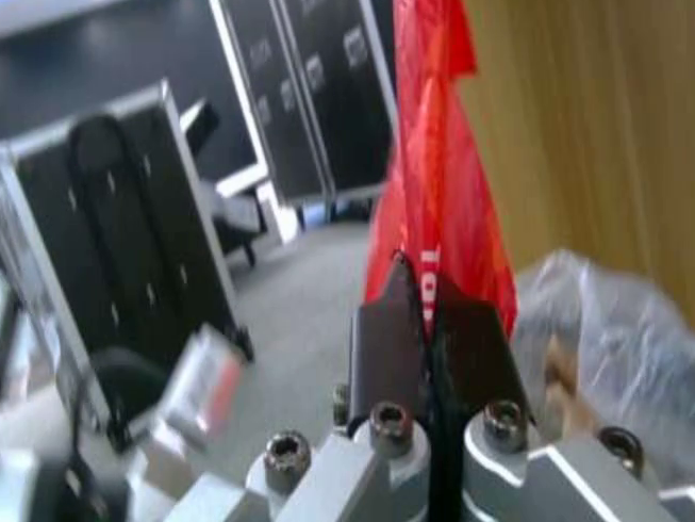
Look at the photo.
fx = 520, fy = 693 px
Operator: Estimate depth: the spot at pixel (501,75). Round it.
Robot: ~19 in
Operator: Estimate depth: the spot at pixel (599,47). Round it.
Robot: ~22 in
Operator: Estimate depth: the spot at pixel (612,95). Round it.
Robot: ~23 in
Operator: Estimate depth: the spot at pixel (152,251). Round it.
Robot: ~63 in
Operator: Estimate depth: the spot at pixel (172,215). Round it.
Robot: ~64 in
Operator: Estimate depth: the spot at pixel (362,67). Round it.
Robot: ~91 in
